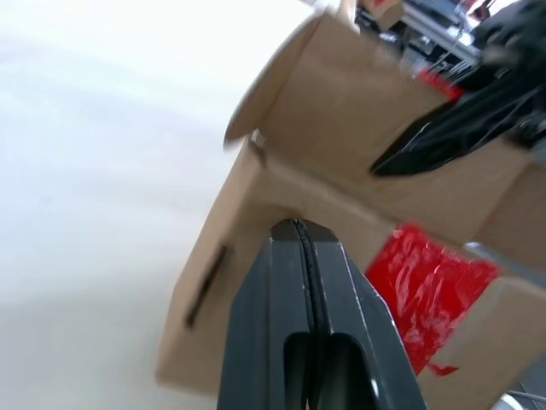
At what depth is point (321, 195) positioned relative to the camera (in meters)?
0.100

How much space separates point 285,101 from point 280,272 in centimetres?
8.3

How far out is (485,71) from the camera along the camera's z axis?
0.145 m

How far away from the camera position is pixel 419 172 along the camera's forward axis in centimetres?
14.6

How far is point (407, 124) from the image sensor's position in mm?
143

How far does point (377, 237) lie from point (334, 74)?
6.3cm

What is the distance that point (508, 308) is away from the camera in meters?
0.116

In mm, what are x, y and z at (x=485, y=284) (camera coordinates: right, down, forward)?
(72, 27, 112)

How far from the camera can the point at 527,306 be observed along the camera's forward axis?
11.7cm

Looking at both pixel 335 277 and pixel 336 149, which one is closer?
pixel 335 277

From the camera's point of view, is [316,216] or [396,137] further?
[396,137]

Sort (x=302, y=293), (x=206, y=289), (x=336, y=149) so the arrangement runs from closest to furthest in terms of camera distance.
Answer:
(x=302, y=293)
(x=206, y=289)
(x=336, y=149)

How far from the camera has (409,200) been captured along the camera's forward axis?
0.510ft

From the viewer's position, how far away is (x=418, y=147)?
145 mm

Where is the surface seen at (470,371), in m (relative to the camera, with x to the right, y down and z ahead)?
(0.073, 0.061, 0.123)

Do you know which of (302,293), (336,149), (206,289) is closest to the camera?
(302,293)

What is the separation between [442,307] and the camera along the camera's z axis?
11.2 centimetres

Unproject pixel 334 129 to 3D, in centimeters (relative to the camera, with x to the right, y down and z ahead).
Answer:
(2.5, -3.1, 13.4)

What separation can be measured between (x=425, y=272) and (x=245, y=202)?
63 millimetres
